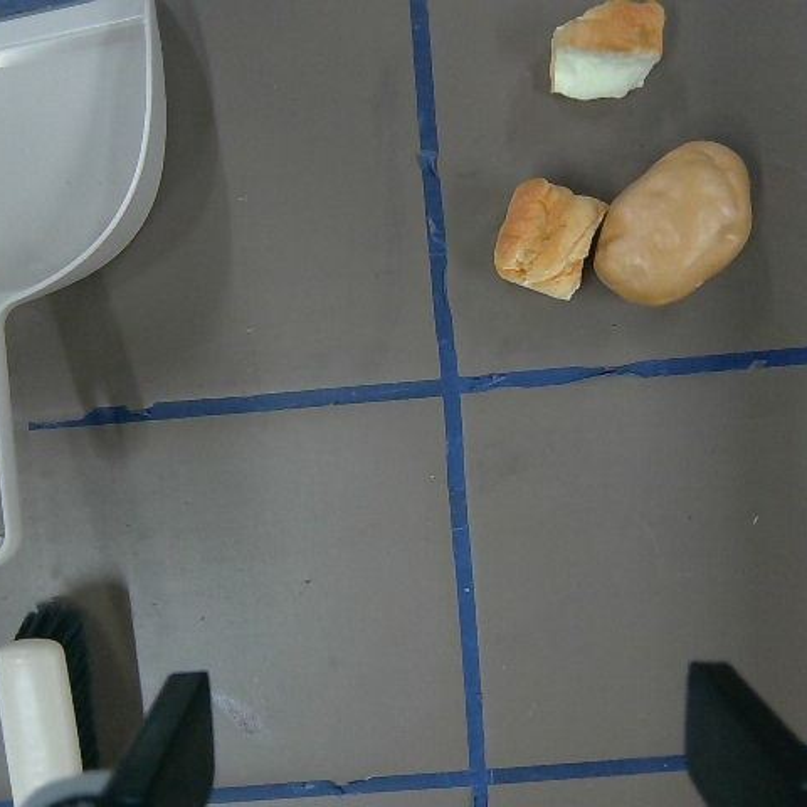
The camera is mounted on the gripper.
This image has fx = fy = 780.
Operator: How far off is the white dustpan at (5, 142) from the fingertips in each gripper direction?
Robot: Left 9.1 inches, up 6.9 inches, forward 12.1 inches
